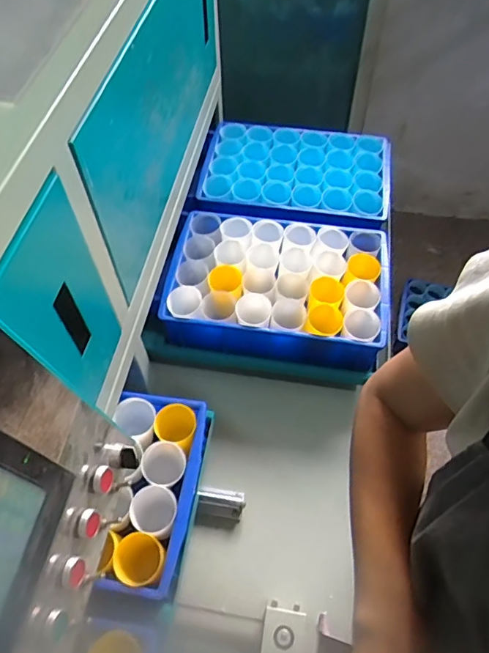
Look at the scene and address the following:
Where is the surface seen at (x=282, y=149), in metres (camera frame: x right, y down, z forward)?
(0.088, -0.411, 1.092)

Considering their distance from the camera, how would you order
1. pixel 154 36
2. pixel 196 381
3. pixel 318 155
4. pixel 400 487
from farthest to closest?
pixel 318 155 → pixel 196 381 → pixel 154 36 → pixel 400 487

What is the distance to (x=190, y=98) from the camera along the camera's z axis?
899 millimetres

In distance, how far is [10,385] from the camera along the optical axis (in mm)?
392

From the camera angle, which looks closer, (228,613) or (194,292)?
(228,613)

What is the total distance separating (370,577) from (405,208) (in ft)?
6.749

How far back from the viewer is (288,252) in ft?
3.014

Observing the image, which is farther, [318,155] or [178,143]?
[318,155]

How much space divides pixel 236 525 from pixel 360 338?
0.385 m

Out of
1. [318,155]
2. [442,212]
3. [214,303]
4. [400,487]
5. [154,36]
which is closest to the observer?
[400,487]

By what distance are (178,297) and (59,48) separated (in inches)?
17.23

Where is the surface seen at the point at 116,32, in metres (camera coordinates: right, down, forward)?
(-0.140, -0.319, 0.514)

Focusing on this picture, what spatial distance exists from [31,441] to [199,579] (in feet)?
1.485

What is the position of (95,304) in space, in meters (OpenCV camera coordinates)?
(-0.186, -0.027, 0.588)

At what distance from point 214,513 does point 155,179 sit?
57.2cm

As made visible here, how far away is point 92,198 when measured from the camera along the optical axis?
0.550m

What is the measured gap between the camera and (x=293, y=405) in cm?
93.5

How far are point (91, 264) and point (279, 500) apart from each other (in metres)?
0.526

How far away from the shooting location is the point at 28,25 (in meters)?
0.536

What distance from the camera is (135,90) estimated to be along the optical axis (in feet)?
2.109

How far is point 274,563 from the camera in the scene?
2.516 feet

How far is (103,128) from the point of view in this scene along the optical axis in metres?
0.563
